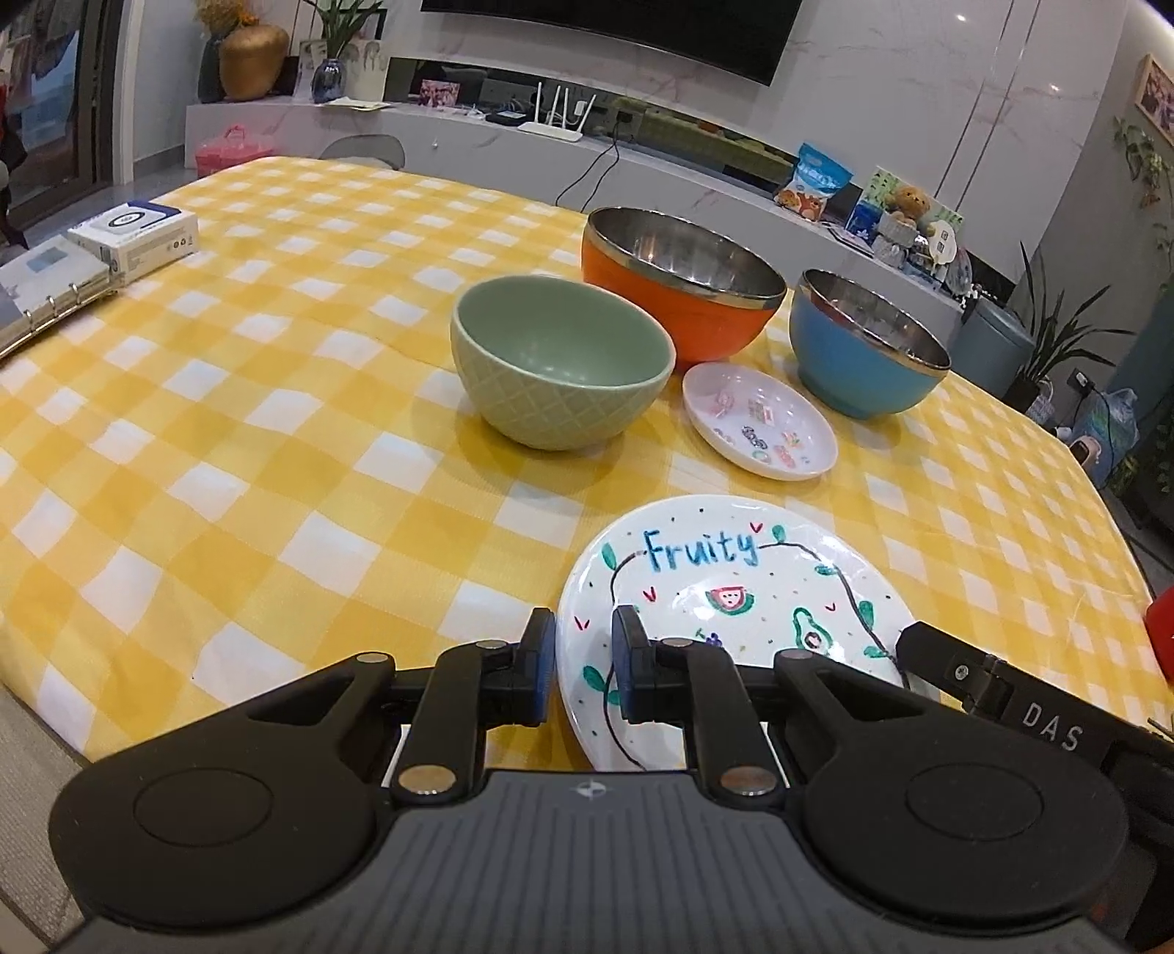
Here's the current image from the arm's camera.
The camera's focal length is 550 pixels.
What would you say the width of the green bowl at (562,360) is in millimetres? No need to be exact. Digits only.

82

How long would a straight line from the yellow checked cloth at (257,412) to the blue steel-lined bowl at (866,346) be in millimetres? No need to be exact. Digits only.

323

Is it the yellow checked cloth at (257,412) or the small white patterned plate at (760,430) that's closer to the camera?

yellow checked cloth

